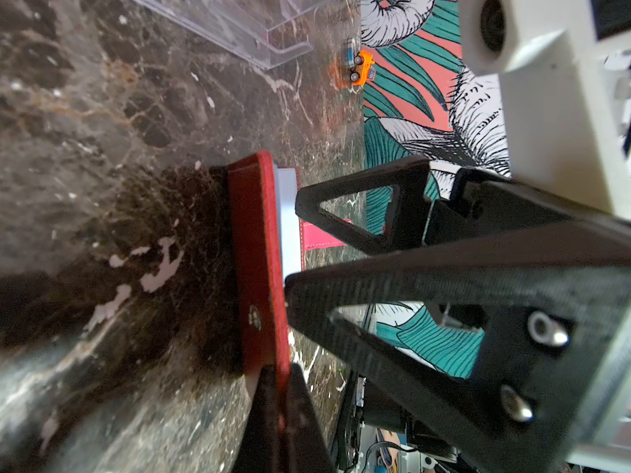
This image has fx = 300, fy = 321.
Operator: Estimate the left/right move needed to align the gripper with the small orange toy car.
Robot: It's 12.2 cm right.
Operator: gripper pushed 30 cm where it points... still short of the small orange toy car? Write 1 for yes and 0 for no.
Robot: 1
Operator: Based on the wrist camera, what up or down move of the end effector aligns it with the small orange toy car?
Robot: It's 7.5 cm up.
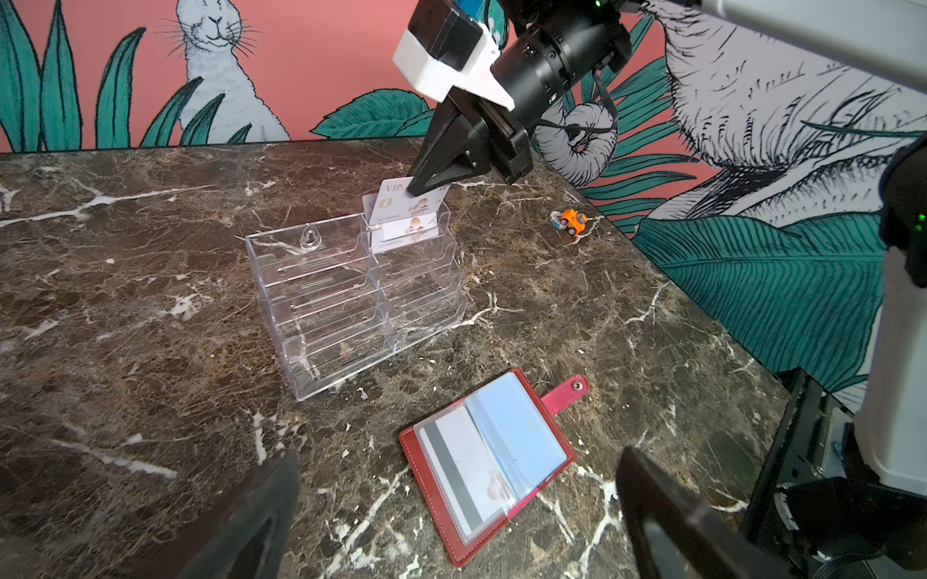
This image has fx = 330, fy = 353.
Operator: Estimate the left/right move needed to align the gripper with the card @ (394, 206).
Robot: It's 5.9 cm left.
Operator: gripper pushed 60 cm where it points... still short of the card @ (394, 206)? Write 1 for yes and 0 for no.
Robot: 0
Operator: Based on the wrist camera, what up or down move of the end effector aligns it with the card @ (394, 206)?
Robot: It's 0.6 cm up.
